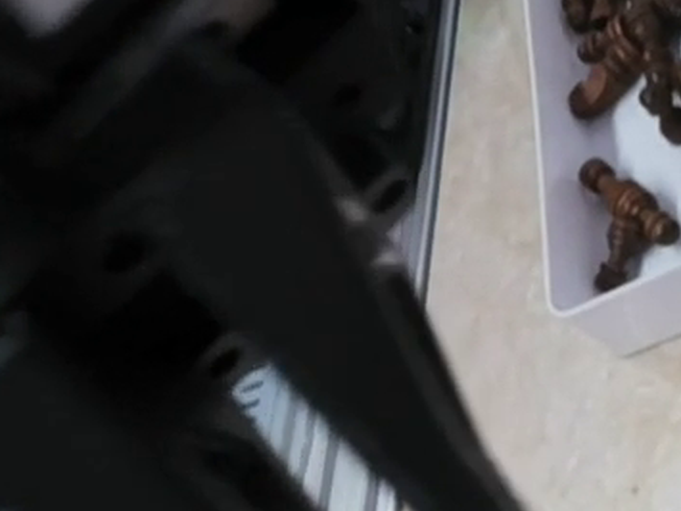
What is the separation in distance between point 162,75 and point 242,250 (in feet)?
0.090

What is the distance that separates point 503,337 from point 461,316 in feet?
0.098

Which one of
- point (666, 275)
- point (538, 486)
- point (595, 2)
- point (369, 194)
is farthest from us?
point (595, 2)

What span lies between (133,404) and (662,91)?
30.8 centimetres

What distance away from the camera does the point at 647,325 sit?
32.4 cm

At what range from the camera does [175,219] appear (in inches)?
4.38

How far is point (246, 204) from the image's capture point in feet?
0.363

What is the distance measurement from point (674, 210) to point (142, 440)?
0.937 feet

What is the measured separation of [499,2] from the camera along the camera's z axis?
0.523 m

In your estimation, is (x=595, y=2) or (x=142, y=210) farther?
(x=595, y=2)

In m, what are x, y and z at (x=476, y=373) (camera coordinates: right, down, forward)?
(0.056, 0.048, 0.395)

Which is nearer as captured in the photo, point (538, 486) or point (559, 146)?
point (538, 486)

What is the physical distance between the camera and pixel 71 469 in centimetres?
11.1

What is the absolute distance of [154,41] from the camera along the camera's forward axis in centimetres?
12.5

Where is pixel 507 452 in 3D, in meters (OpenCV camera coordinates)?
(0.063, 0.074, 0.361)

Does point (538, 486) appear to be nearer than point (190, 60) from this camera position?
No

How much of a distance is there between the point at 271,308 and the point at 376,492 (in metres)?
0.310

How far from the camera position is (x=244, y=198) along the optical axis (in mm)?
111

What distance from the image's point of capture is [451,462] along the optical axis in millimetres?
108

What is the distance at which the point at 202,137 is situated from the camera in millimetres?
113

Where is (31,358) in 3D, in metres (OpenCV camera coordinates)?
(-0.036, 0.012, 0.112)

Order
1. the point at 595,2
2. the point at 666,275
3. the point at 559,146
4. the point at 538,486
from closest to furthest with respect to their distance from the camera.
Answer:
the point at 666,275, the point at 538,486, the point at 559,146, the point at 595,2

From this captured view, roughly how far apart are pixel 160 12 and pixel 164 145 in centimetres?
2.0
